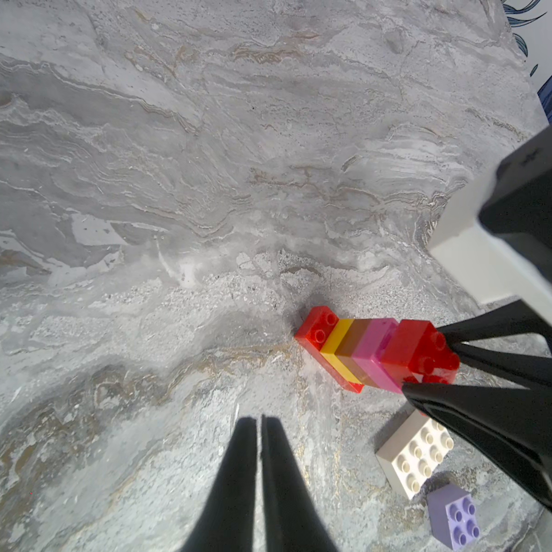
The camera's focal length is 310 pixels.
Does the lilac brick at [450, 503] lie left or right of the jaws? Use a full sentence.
Relative to the end effector, the lilac brick at [450, 503] falls on the right.

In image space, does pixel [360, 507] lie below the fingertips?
Yes.

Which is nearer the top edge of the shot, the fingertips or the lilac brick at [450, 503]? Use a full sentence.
The fingertips are nearer the top of the shot than the lilac brick at [450, 503].

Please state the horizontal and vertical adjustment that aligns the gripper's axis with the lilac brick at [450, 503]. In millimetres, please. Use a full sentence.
To line the gripper up with the lilac brick at [450, 503] in its own frame, it should move 158 mm to the right and 197 mm down.

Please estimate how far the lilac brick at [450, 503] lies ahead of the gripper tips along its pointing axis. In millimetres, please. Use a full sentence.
The approach-axis offset between the TCP and the lilac brick at [450, 503] is 82 mm.

